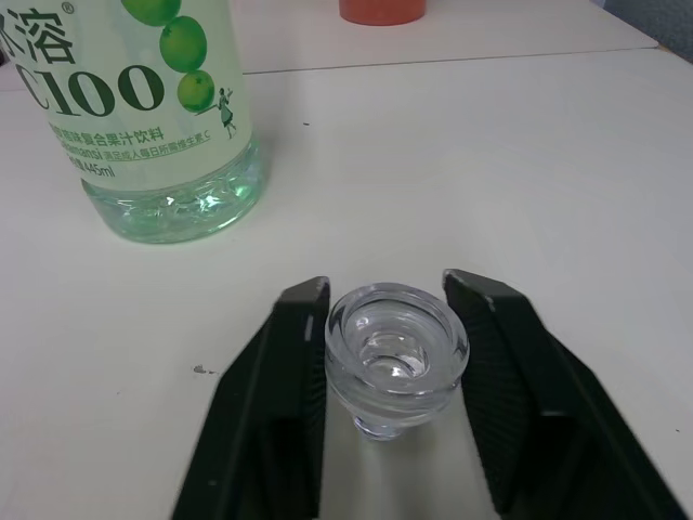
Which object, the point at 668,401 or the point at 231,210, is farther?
the point at 231,210

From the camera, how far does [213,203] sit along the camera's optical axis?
0.143 metres

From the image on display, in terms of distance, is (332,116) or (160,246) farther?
(332,116)

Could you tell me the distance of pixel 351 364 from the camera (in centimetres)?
7.8

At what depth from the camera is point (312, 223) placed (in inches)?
6.13

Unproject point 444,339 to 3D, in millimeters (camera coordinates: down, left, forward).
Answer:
(16, -19, 82)

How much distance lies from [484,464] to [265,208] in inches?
4.63

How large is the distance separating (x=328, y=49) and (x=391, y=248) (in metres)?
0.193

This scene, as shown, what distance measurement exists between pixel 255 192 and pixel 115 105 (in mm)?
54

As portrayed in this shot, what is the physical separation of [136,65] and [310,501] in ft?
0.366

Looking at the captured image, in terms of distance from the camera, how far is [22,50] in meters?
0.107

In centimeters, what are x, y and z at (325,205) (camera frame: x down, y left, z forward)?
(-1.9, 0.8, 16.2)

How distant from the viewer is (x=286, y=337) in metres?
0.069

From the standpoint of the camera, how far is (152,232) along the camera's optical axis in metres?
0.149

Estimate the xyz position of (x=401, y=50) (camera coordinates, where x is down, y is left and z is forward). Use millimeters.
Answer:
(-135, -36, 277)

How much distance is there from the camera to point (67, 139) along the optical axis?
0.407 ft

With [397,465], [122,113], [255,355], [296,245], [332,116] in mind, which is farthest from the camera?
[332,116]

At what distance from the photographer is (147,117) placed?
0.121 metres

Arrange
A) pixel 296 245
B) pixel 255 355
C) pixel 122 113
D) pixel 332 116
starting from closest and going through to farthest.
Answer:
pixel 255 355 < pixel 122 113 < pixel 296 245 < pixel 332 116

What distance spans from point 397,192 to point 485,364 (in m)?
0.103

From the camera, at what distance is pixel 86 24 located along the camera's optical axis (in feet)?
0.340

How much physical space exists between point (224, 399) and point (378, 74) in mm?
230
